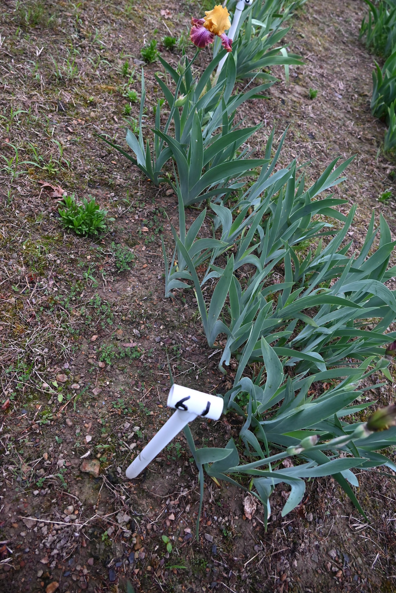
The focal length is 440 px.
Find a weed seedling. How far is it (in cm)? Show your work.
Pixel: (83, 216)
Opposite edges: (59, 209), (113, 220)
Apparent size = √((113 - 59)² + (220 - 209)²) = 55 px
Actual size ≈ 14.8 cm
Depth = focal length × actual size / apparent size = 440 × 14.8 / 55 = 118.4 cm
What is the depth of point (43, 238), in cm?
114.3
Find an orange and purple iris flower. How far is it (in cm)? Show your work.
Pixel: (211, 28)
Opposite edges: (192, 41), (229, 15)
Apparent size = √((229 - 192)² + (41 - 15)²) = 45 px
Actual size ≈ 11.7 cm
Depth = focal length × actual size / apparent size = 440 × 11.7 / 45 = 114.4 cm
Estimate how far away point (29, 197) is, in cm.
118.6
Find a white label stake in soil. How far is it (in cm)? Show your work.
Pixel: (177, 423)
Opposite edges: (125, 474), (206, 393)
Apparent size = √((206 - 125)² + (474 - 393)²) = 115 px
Actual size ≈ 17.3 cm
Depth = focal length × actual size / apparent size = 440 × 17.3 / 115 = 66.2 cm
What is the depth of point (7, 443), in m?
0.89
